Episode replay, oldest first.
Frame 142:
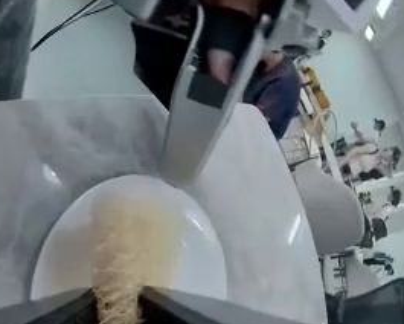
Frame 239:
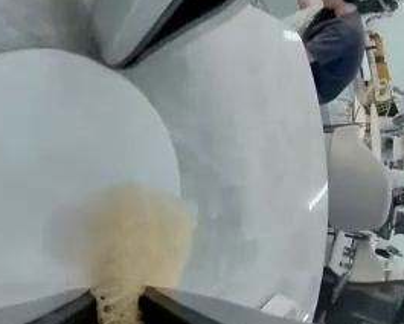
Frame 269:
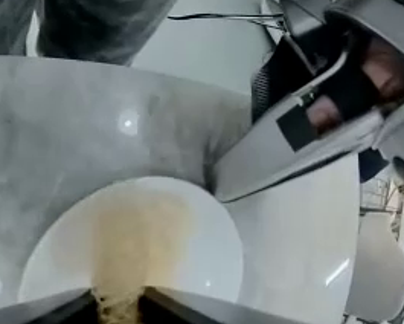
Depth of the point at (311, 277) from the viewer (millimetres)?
274 mm
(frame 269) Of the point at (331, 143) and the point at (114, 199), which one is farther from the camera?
The point at (114, 199)
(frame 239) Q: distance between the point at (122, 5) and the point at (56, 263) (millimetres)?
123 mm
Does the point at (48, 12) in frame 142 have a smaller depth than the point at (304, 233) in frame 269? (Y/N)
N
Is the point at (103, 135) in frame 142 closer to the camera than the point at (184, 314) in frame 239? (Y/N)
N
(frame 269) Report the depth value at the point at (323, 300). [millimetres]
309 mm
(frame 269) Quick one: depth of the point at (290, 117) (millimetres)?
110 mm
